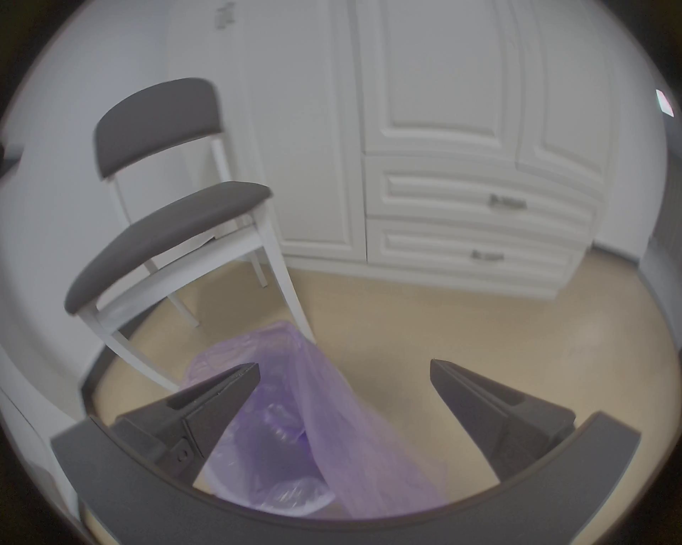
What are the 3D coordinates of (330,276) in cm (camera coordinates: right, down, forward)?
(-4.2, 1.6, 75.4)

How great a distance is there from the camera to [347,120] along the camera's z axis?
15.12 inches

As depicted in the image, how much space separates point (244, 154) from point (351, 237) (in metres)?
0.473

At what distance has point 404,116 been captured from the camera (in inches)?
13.39

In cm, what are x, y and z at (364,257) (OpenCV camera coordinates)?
(8.4, -5.5, 64.6)

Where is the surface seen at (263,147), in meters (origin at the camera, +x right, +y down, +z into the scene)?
(-0.245, -0.398, 0.487)

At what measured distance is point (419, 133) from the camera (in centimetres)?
35.4

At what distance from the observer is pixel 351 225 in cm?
58.1

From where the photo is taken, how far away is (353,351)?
49.0 cm

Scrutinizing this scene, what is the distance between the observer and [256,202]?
9.33 inches

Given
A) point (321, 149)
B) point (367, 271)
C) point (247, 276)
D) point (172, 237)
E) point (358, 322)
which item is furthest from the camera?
point (247, 276)

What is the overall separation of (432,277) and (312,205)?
1.577 feet

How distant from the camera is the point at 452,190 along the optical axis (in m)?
0.408

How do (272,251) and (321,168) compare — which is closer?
(272,251)

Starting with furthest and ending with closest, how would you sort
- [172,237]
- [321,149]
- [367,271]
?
1. [367,271]
2. [321,149]
3. [172,237]

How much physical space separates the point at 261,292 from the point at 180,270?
20.17 inches

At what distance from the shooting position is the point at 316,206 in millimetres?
575

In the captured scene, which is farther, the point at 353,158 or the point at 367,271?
the point at 367,271

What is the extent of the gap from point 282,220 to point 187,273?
470mm

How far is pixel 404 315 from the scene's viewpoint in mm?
562

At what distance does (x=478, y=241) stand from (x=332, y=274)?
0.542 m

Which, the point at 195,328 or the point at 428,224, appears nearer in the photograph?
the point at 428,224

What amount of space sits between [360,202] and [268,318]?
0.486 m
